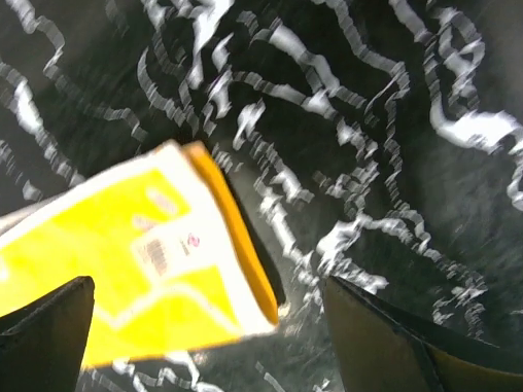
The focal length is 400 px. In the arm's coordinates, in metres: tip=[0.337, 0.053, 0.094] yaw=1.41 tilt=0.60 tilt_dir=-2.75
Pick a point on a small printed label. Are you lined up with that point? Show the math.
Small printed label: at (173, 250)
Spot straight below the gripper: (260, 217)
Gap right in the picture: about -0.047 m
Gap up in the picture: about -0.022 m
Picture right, in the arm's axes = (cos(yaw), sin(yaw)) = (cos(1.41), sin(1.41)) = (0.160, 0.987)
Picture up, in the arm's axes = (-sin(yaw), cos(yaw)) = (-0.987, 0.160)
Move = gap right * picture right + gap up * picture up = -0.047 * (0.160, 0.987) + (-0.022) * (-0.987, 0.160) = (0.014, -0.050) m
Goal = tip + move = (0.337, 0.053) + (0.014, -0.050) = (0.351, 0.003) m
Distance to move = sqrt(0.014^2 + (-0.050)^2) = 0.052 m
Lined up (within 0.02 m)? 0.052 >= 0.02, so no
